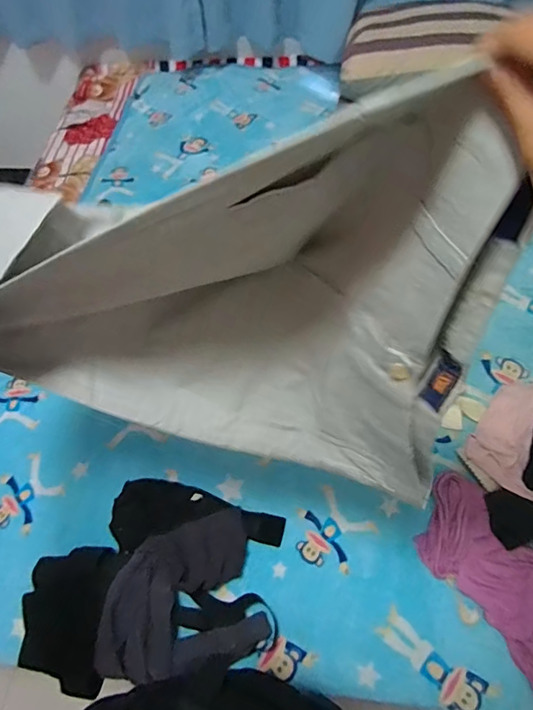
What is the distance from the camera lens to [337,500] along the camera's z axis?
94.2 centimetres

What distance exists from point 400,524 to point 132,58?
192.0 cm

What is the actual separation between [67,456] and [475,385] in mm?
916

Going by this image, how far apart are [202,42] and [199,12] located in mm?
94

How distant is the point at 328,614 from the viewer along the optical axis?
0.862 metres

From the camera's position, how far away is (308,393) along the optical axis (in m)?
0.568

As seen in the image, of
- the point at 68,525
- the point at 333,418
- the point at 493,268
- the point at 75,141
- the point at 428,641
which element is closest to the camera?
the point at 493,268

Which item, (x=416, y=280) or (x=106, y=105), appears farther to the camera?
(x=106, y=105)

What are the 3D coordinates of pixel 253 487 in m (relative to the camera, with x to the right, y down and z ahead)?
(-0.027, 0.270, 0.968)

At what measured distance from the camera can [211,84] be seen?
1.760 metres

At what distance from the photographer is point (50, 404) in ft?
3.603

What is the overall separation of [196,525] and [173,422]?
0.398 meters

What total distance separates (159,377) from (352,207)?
1.047 ft

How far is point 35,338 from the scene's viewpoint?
54.8cm

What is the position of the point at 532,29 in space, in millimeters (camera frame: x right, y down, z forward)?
(115, -141, 205)

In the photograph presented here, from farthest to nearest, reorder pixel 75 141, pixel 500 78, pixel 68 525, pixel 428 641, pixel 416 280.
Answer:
pixel 75 141, pixel 68 525, pixel 428 641, pixel 416 280, pixel 500 78

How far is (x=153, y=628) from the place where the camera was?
32.46 inches

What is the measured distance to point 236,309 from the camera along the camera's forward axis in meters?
0.570

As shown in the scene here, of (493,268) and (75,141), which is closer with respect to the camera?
(493,268)

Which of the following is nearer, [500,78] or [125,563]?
[500,78]

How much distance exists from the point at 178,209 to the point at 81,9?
194.0 cm

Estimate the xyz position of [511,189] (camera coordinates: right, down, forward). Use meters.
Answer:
(0.133, -0.090, 0.258)

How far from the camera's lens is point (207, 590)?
87.1cm
